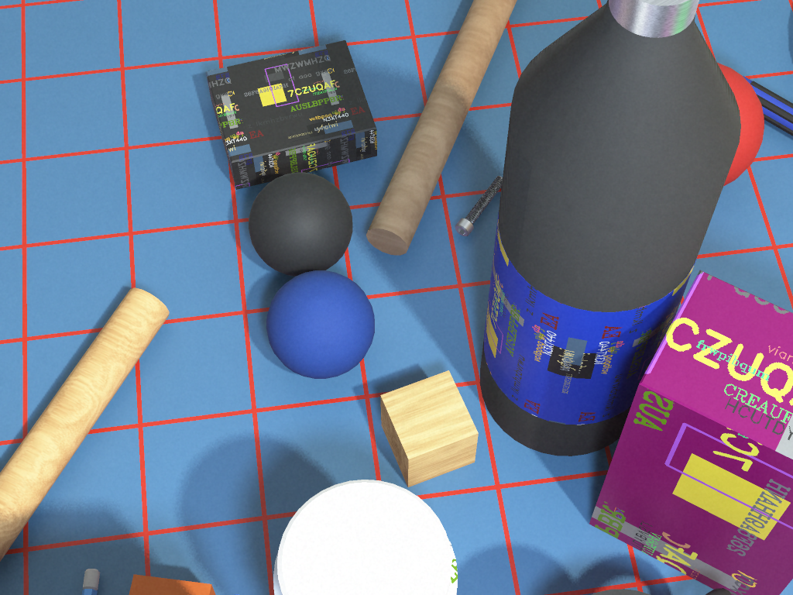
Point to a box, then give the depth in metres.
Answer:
[292,114], 0.772 metres

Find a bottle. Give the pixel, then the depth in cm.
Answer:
[601,218], 50.3 cm

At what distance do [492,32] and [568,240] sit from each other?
0.316 metres

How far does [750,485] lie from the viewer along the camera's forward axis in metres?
0.557

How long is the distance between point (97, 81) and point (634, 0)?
18.02 inches

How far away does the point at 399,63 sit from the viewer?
0.826 meters

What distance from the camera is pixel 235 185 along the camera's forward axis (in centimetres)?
77.5

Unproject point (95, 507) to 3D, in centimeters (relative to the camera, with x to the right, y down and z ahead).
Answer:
(-15.3, 10.7, 68.5)

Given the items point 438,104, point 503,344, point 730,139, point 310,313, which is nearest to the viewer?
point 730,139

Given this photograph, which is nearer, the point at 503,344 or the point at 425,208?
the point at 503,344

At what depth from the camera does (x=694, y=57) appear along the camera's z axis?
0.472 metres

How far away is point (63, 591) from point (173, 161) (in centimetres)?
26.0

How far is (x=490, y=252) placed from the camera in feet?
2.490

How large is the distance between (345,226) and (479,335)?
94 millimetres

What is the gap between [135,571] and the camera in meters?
0.669

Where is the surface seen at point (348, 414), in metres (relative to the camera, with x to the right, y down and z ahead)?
(-0.026, 0.061, 0.710)

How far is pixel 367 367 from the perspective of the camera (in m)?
0.724

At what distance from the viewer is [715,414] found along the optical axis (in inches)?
20.89

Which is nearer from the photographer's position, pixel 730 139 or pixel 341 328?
pixel 730 139
